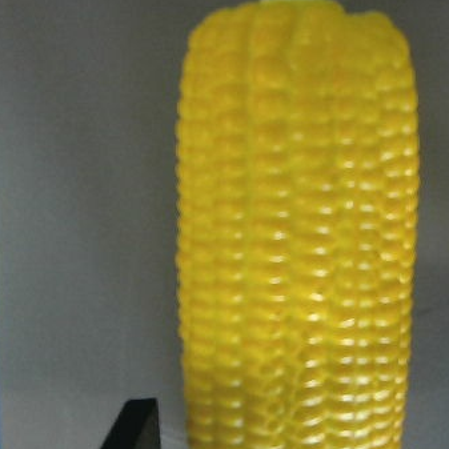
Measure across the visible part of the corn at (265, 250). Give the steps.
Physical size: about 5.0 cm
Edges: (177, 250), (415, 252)
Apparent size = sqrt((415 - 177)^2 + (252 - 250)^2) = 238 px
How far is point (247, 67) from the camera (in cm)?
11.6
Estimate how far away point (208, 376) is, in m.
0.12
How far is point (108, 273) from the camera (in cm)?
16.2
